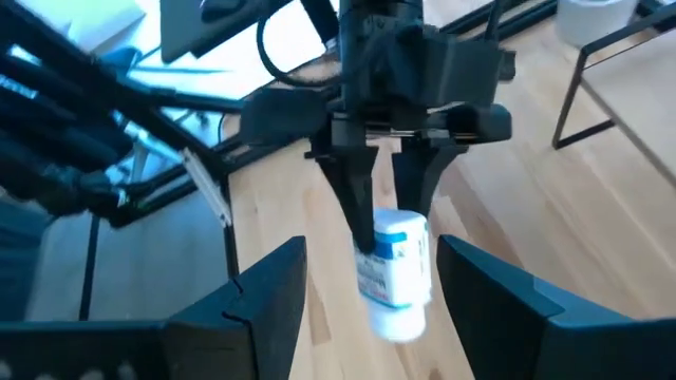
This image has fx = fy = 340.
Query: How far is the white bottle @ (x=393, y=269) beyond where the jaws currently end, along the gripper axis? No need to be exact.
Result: 10 cm more.
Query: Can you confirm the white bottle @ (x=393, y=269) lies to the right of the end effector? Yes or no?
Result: Yes.
